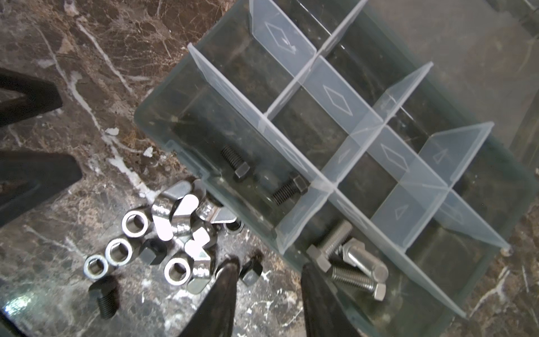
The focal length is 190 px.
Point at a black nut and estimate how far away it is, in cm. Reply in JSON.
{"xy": [152, 255], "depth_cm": 16.8}
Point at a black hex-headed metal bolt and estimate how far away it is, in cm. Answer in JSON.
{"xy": [296, 185], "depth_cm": 17.9}
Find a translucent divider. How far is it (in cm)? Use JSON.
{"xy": [457, 216], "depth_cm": 17.4}
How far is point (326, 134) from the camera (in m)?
0.204
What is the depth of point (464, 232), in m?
0.186
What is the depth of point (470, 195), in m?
0.215
